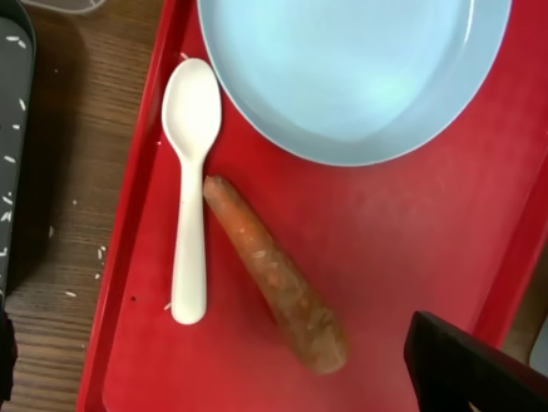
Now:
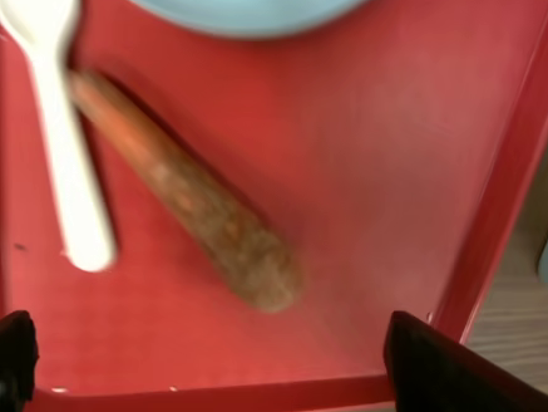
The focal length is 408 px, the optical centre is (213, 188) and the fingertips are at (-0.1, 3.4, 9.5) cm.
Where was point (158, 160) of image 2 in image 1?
[260, 246]
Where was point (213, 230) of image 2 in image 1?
[291, 303]
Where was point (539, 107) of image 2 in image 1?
[533, 232]
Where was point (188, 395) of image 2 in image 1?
out of view
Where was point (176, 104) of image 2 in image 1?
[271, 204]
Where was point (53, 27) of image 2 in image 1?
[204, 144]
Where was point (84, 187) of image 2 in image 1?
[197, 260]
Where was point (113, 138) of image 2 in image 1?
[228, 226]
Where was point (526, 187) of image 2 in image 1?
[521, 293]
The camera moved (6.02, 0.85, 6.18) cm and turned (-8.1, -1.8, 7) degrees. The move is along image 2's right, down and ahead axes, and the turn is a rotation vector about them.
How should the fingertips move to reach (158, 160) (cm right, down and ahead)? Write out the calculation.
Same point in image 1: (260, 246)
Lens distortion: small
Corrected for the turn = (260, 246) rotated by (8.1, 1.8, -7) degrees = (276, 181)
Parallax in x = 276 - 158 = 118 px
Pixels from centre = 276 - 213 = 63 px
Depth = (focal length * move right - pixels from centre * move ahead) / parallax = (408 * 6.02 - 63 * 6.18) / 118 = (2456.16 - 389.34) / 118 = 2066.82 / 118 = 17.5 cm
Right of the camera = (x - centre x) * depth / focal length = (158 - 213) * 17.5 / 408 = -2.4 cm
Down from the camera = (y - centre y) * depth / focal length = (160 - 188) * 17.5 / 408 = -1.2 cm
Offset = (right, down, depth) - fingertips = (-2.4, -1.2, 17.5) - (-0.1, 3.4, 9.5) = (-2.3, -4.6, 8.0) cm
Would the fingertips close on that exact spot? no
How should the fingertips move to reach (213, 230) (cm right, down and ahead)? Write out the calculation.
Same point in image 1: (291, 303)
Lens distortion: small
Corrected for the turn = (291, 303) rotated by (8.1, 1.8, -7) degrees = (312, 233)
Parallax in x = 312 - 213 = 99 px
Pixels from centre = 312 - 213 = 99 px
Depth = (focal length * move right - pixels from centre * move ahead) / parallax = (408 * 6.02 - 99 * 6.18) / 99 = (2456.16 - 611.82) / 99 = 1844.34 / 99 = 18.6 cm
Right of the camera = (x - centre x) * depth / focal length = (213 - 213) * 18.6 / 408 = 0.0 cm
Down from the camera = (y - centre y) * depth / focal length = (230 - 188) * 18.6 / 408 = 1.9 cm
Offset = (right, down, depth) - fingertips = (0.0, 1.9, 18.6) - (-0.1, 3.4, 9.5) = (0.1, -1.5, 9.1) cm
Would the fingertips close on that exact spot? no
